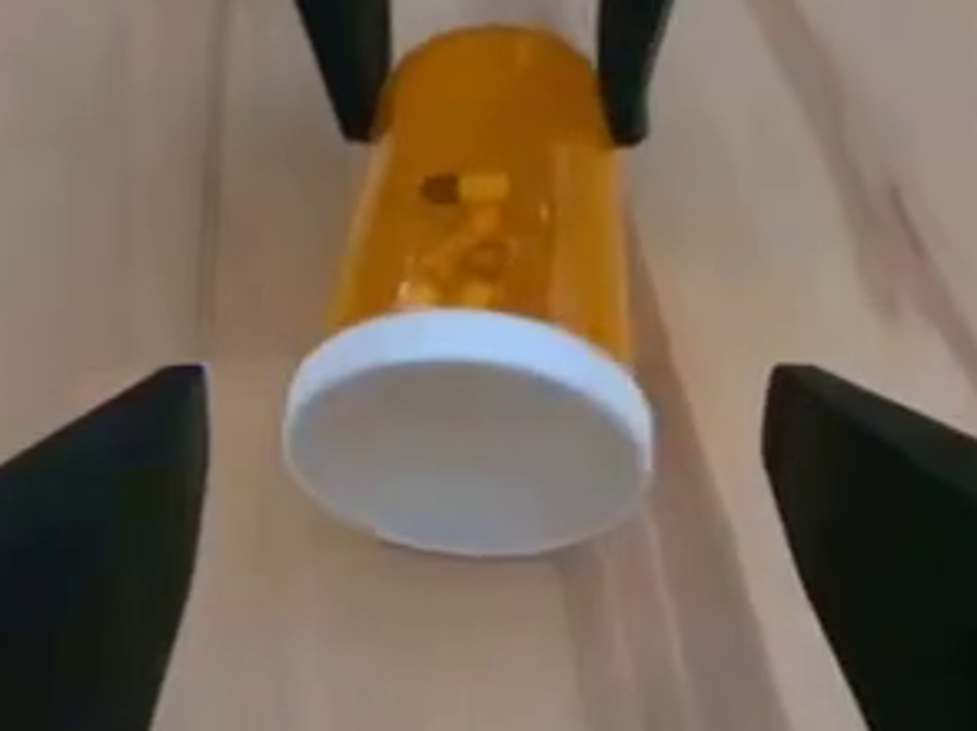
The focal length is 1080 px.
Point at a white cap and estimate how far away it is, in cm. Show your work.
Location: (466, 417)
Opposite edges: (287, 433), (649, 433)
Span in the image = 649 − 287 = 362 px
Physical span ≈ 4.4 cm
Depth = focal length × physical span ÷ span in the image = 1080 × 4.4 ÷ 362 = 13.1 cm
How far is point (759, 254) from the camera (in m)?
0.182
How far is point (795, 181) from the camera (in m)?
0.192
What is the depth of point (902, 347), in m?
0.169
